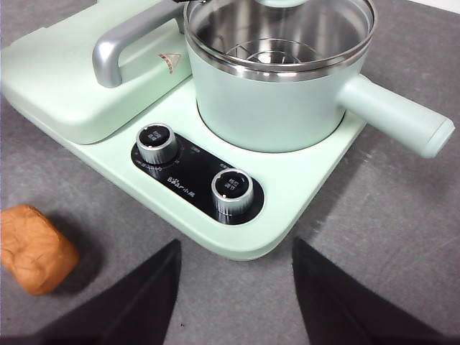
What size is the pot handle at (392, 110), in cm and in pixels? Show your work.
Actual span ≈ 8.2 cm
Opposite edges: (346, 83), (445, 143)
Span in pixels = √((445 - 346)² + (143 - 83)²) = 116 px
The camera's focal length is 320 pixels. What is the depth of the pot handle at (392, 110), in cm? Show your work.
Depth = focal length · actual span / span in pixels = 320 · 8.2 / 116 = 22.6 cm
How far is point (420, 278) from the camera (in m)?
0.280
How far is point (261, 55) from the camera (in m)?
0.332
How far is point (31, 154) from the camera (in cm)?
37.2
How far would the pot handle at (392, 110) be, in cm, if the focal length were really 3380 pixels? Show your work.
Depth = focal length · actual span / span in pixels = 3380 · 8.2 / 116 = 238.9 cm
